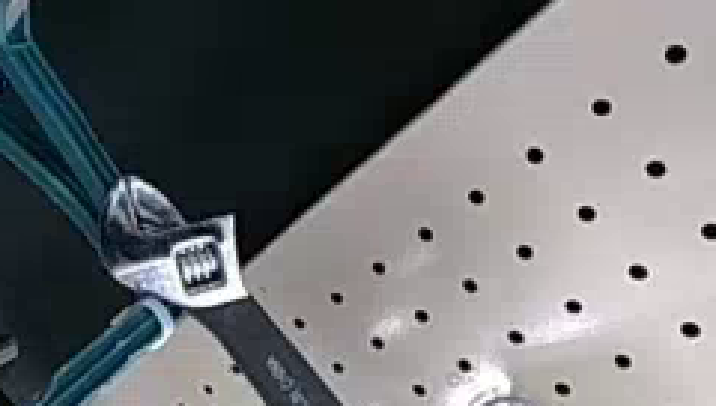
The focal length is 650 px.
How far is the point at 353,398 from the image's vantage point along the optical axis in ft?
1.086

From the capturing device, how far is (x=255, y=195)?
331 millimetres

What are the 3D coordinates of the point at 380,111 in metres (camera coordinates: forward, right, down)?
(0.287, 0.009, -0.041)

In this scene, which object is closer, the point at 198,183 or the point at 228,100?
the point at 228,100

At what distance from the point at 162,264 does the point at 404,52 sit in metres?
0.138

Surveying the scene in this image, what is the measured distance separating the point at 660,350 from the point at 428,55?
147 millimetres

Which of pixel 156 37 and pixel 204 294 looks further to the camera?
pixel 156 37

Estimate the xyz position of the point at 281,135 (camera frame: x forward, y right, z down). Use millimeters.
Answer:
(312, -38, -33)

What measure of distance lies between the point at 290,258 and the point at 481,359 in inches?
3.84

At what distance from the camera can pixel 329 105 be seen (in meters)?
0.296

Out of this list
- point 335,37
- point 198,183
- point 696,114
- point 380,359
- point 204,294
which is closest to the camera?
point 204,294

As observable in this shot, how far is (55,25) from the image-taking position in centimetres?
33.3

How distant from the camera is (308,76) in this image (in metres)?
0.295

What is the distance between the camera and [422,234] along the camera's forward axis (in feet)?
0.928

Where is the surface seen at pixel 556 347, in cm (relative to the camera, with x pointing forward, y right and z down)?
(27.7, 8.1, 5.9)

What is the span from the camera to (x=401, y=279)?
293 mm

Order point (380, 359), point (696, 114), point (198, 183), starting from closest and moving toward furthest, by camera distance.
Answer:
point (696, 114), point (380, 359), point (198, 183)

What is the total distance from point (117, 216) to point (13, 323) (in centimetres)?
32.3

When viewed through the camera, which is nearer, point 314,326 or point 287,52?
point 287,52

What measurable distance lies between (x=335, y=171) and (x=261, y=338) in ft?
0.384

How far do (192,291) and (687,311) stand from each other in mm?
181

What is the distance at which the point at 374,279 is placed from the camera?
298 millimetres

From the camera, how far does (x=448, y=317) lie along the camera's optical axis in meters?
0.291
